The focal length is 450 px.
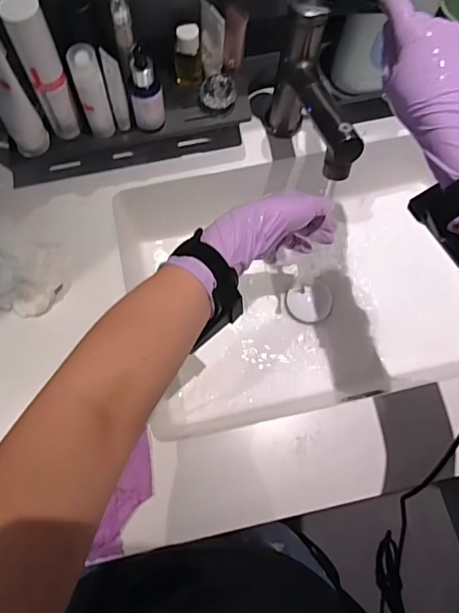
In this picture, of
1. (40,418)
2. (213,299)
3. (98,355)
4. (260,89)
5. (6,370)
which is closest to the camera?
(40,418)

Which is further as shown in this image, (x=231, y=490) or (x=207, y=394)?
(x=207, y=394)

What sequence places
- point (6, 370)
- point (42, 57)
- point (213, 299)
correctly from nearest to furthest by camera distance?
point (213, 299) < point (42, 57) < point (6, 370)

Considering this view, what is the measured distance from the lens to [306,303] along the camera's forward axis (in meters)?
0.680

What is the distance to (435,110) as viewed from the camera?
1.205 feet

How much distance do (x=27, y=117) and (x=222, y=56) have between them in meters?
0.234

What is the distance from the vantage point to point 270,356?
665mm

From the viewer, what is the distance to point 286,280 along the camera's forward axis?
2.298 feet

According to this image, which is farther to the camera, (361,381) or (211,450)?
(361,381)

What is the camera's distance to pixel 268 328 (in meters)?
0.681

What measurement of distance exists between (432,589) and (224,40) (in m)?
1.420

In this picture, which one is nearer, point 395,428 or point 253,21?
point 395,428

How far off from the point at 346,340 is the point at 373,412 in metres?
0.170

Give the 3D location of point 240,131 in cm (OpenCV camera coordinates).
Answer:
(1.4, -23.9, 62.8)

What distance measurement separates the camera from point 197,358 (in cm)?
64.8

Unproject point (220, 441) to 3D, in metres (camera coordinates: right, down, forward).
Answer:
(-0.011, 0.151, 0.503)

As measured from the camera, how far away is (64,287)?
21.28 inches

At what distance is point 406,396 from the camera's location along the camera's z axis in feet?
1.750

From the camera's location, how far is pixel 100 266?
55.7 cm

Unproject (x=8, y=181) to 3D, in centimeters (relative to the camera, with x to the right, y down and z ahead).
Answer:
(-29.3, -16.5, 58.4)

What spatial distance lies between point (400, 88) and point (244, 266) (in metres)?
0.195

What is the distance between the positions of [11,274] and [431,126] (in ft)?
1.519

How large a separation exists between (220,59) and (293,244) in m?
0.236
